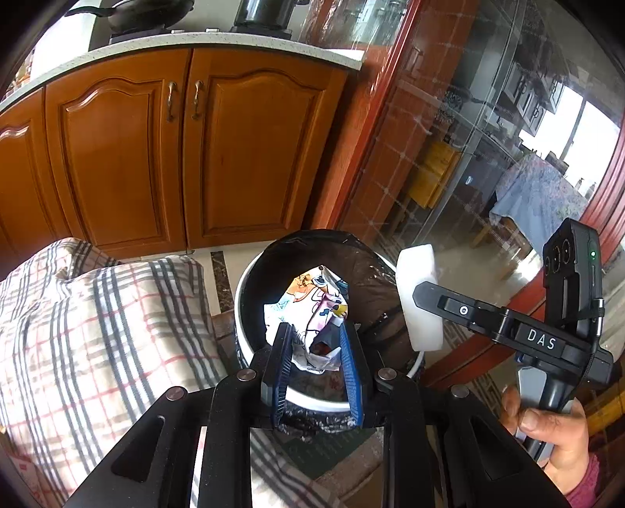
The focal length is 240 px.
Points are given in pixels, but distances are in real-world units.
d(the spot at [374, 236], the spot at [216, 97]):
0.589 meters
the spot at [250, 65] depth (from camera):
0.433 meters
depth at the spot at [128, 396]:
0.132 meters
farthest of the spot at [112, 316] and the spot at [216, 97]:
The spot at [216, 97]
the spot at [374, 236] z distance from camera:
0.677 meters
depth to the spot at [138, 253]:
0.696 meters
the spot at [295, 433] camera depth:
0.174 meters
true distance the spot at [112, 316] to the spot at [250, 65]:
0.619 meters
